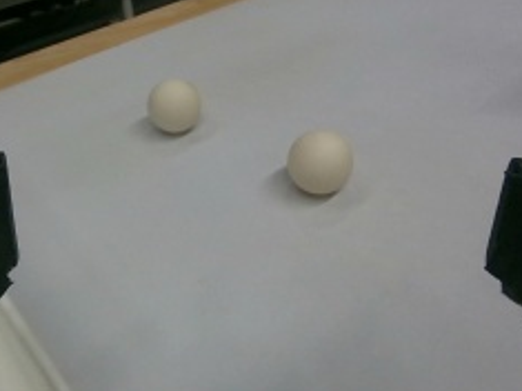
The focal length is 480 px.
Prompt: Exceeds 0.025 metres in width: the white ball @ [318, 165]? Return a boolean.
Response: True

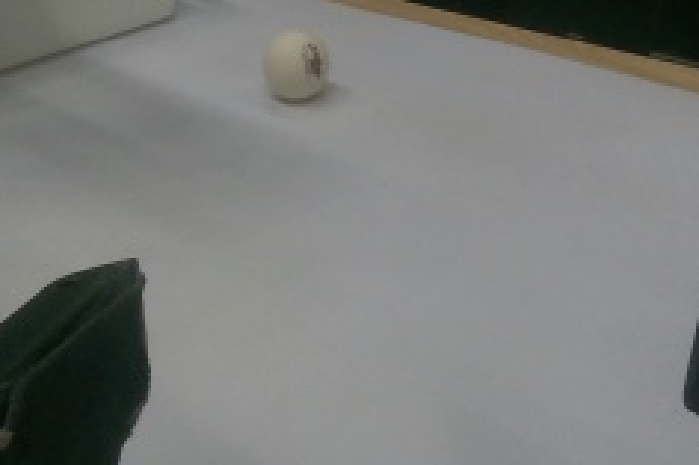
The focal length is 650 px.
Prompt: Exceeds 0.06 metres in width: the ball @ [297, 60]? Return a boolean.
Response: False

